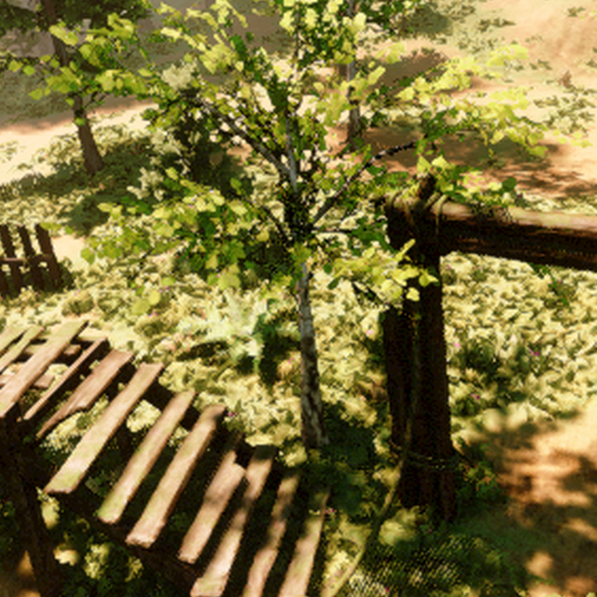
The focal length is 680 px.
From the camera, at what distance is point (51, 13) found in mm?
14902

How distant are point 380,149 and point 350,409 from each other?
1062 cm

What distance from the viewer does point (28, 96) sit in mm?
30152

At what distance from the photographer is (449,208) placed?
5429mm

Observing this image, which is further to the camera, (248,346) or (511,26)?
(511,26)

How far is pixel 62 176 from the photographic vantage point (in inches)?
674

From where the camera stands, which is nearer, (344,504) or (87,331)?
(344,504)

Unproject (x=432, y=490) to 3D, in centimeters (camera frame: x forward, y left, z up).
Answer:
(720, -136, -182)

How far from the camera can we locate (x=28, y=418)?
6.26 metres

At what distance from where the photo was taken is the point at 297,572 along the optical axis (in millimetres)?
6729

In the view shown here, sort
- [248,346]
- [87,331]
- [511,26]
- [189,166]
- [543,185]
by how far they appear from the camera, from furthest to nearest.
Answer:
[511,26]
[543,185]
[189,166]
[87,331]
[248,346]

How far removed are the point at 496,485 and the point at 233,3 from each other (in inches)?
1281

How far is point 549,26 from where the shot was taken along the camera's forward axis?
23687mm

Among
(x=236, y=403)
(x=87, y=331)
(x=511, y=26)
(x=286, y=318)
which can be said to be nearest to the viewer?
(x=236, y=403)

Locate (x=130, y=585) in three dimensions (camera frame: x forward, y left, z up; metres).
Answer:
(6.87, 1.51, -2.51)

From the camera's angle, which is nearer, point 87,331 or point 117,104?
point 87,331

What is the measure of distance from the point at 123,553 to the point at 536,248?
4.85m

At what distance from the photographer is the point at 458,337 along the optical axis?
9238 mm

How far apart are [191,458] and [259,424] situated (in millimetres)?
1657

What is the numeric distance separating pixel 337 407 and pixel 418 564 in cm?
210

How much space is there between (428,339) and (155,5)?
1729 inches

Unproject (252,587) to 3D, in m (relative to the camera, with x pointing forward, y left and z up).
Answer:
(6.39, 0.37, -2.37)

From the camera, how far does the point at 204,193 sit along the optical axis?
5337 millimetres
